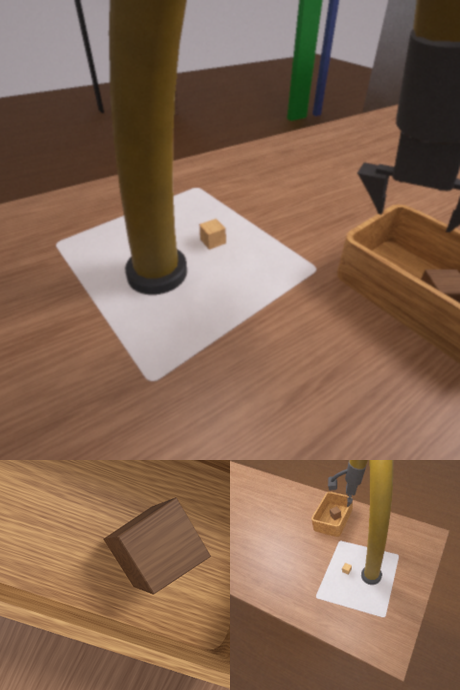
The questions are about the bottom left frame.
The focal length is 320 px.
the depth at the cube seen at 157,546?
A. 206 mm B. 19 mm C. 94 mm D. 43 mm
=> A.
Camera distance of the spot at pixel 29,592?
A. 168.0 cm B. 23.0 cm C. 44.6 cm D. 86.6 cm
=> B.
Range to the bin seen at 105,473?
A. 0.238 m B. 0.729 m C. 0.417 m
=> A.
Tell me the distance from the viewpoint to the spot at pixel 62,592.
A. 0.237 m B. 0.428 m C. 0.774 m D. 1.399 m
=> A.
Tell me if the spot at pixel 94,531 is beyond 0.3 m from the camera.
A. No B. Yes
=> A.
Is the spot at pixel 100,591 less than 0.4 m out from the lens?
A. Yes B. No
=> A.
